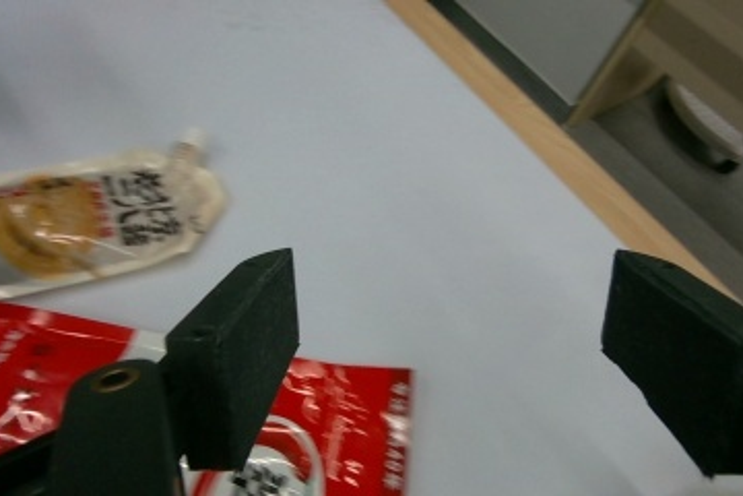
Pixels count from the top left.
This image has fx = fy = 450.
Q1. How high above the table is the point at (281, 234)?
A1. 0.0 centimeters.

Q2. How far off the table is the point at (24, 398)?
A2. 1.9 centimeters.

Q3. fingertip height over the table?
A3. 17.7 centimeters.

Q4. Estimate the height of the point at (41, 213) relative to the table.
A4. 2.0 centimeters.

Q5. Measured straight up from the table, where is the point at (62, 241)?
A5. 1.7 centimeters.

